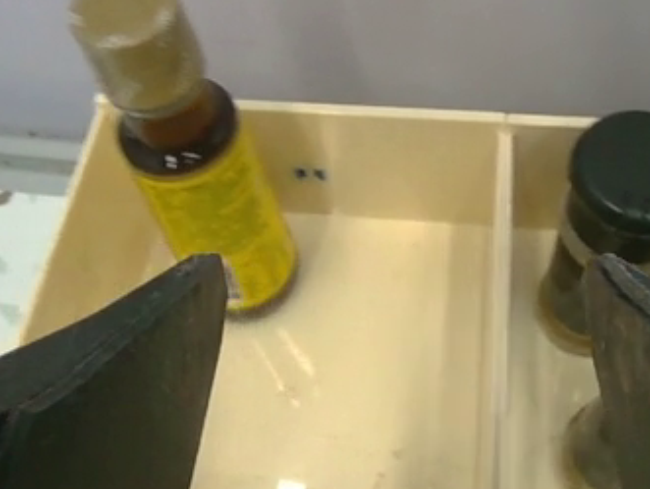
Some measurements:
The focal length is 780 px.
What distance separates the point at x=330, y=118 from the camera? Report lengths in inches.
10.8 in
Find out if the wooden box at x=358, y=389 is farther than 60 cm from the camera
nope
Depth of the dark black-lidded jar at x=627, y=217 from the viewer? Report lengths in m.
0.203 m
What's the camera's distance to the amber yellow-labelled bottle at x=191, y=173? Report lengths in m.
0.230 m
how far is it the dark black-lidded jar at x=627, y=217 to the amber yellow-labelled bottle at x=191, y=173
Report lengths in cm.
12.4 cm
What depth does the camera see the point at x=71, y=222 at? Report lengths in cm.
27.3 cm
